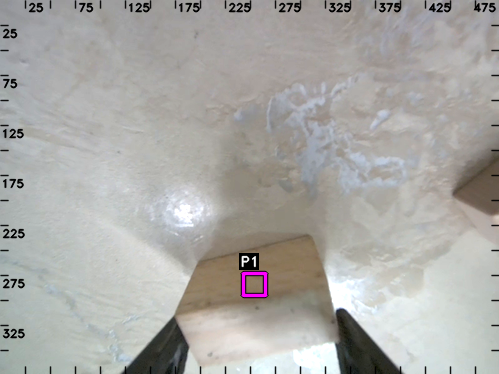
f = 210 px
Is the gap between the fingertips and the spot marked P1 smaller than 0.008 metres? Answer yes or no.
no
